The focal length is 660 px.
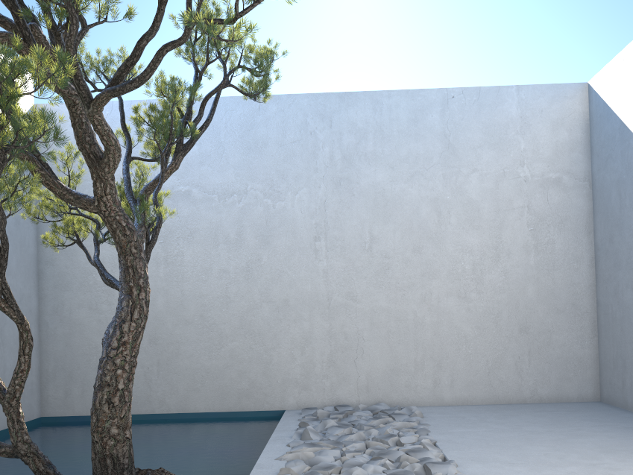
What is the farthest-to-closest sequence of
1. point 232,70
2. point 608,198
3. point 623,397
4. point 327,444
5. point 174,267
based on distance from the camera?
point 174,267 > point 608,198 > point 623,397 > point 327,444 > point 232,70

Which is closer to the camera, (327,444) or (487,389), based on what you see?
(327,444)

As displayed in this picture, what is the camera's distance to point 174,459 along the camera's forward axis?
3.93 meters

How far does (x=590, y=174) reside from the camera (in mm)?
5751

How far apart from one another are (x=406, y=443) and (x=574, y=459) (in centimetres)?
97

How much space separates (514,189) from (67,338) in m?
4.11

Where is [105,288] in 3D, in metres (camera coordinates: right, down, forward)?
(-1.85, 0.45, 5.77)

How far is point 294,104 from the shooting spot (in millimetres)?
5909

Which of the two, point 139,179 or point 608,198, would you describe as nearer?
point 139,179

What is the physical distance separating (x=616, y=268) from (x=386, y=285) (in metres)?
1.85

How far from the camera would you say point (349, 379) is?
561 cm

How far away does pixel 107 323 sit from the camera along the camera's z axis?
5.74 m

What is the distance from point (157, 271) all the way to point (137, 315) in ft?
10.0

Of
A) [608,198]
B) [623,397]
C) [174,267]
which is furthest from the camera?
[174,267]

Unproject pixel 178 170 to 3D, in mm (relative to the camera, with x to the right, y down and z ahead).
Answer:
(-1208, -582, 5876)

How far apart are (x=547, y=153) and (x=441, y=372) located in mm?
2100

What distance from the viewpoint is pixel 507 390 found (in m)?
5.55

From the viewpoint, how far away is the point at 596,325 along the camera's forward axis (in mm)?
5594

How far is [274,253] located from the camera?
5.76 metres

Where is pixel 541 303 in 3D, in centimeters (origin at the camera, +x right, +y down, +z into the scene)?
(194, 57, 563)

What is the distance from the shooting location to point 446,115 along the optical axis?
5855 mm

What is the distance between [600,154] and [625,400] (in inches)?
79.7
